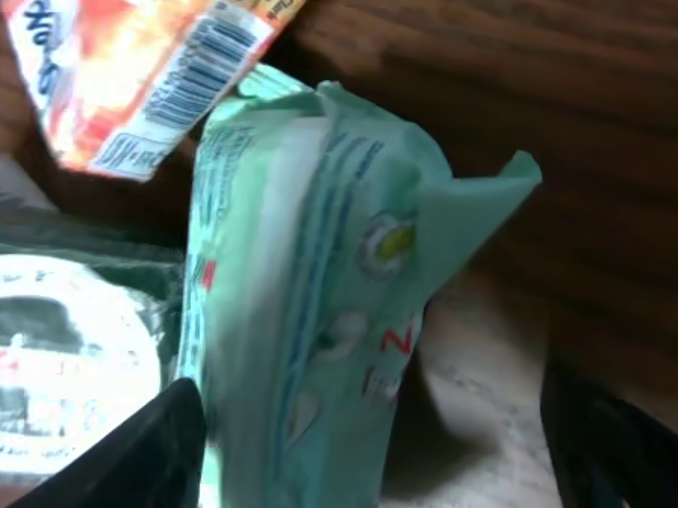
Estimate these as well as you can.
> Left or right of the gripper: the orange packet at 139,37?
That's left.
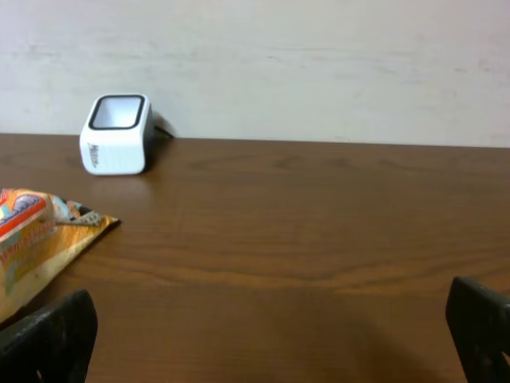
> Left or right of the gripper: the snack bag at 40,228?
That's left.
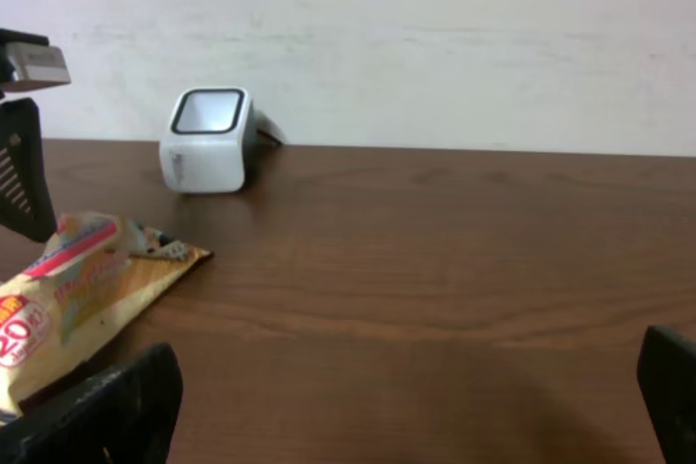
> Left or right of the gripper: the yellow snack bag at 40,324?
That's left.
